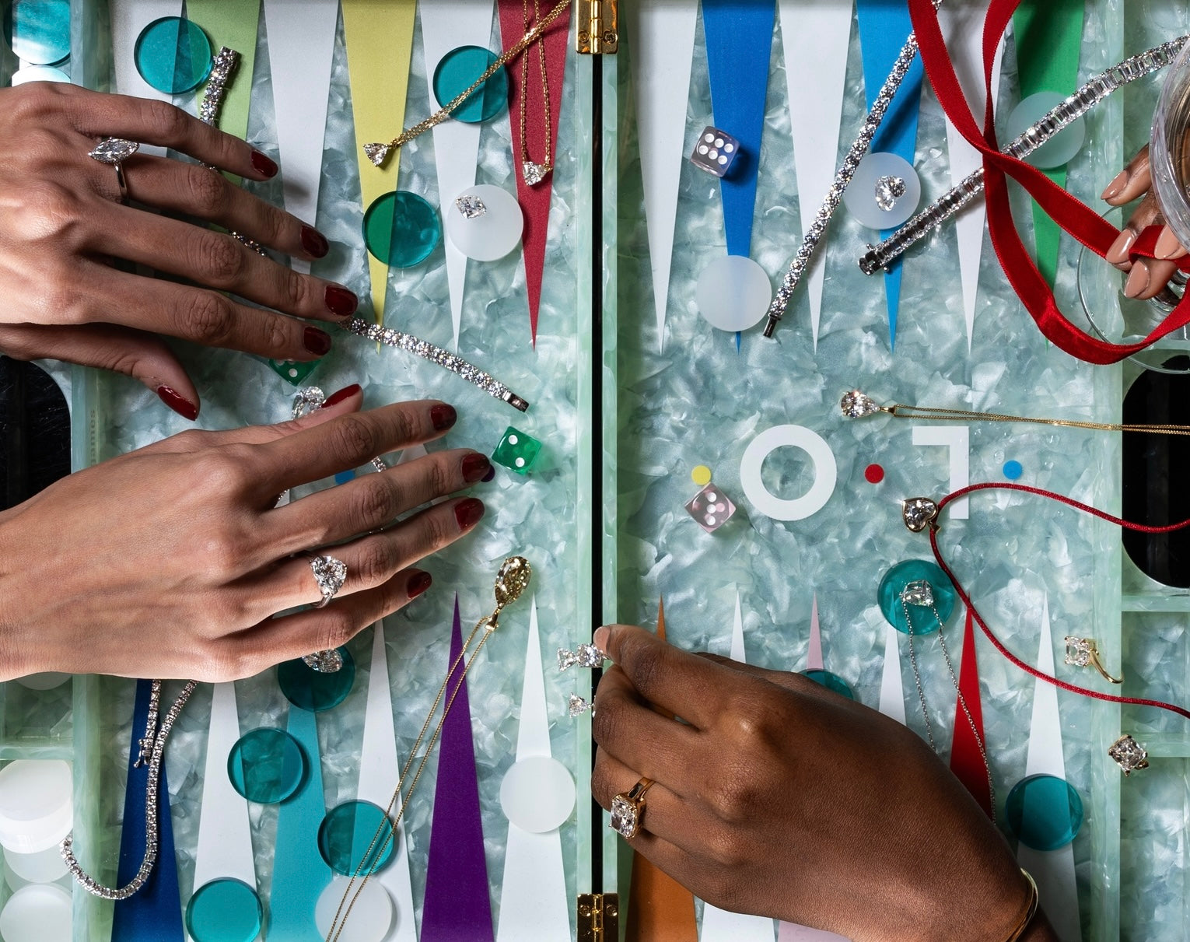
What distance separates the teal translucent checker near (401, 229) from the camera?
459 mm
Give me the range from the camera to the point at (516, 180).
463 mm
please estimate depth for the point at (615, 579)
448 mm
